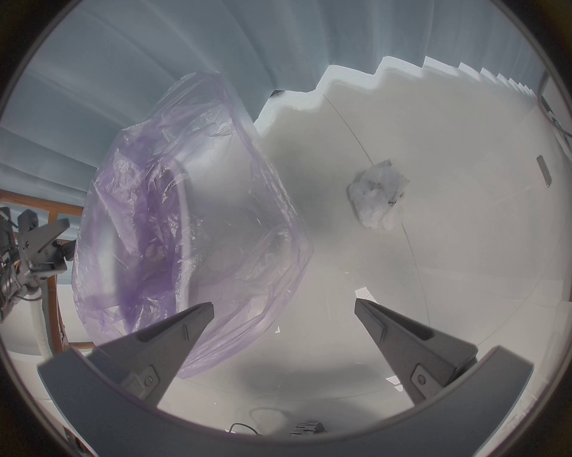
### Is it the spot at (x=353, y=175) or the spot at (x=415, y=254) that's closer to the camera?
The spot at (x=415, y=254) is nearer the lens.

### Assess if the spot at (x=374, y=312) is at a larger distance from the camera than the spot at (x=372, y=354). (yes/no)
no

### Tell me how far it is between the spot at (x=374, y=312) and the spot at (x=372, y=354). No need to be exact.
Somewhere around 0.28 m.

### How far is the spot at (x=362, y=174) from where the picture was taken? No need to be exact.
The spot at (x=362, y=174) sits about 0.29 m away.

